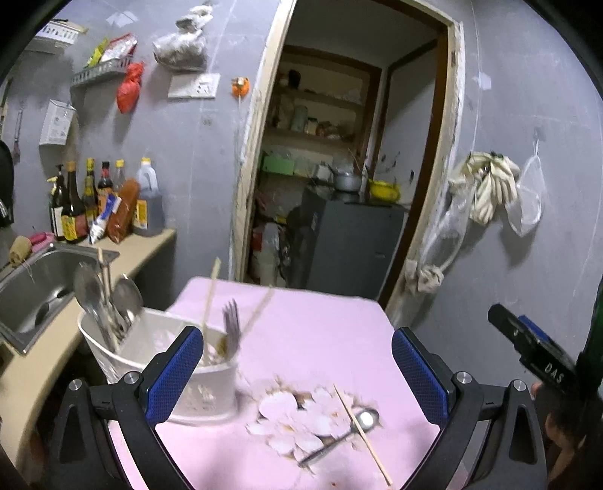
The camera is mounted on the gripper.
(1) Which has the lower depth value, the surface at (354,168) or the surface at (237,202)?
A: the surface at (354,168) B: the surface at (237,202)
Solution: B: the surface at (237,202)
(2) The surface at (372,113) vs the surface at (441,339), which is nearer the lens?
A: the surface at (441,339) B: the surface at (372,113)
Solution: A: the surface at (441,339)
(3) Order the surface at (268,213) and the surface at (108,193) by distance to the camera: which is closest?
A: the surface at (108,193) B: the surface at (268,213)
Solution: A: the surface at (108,193)
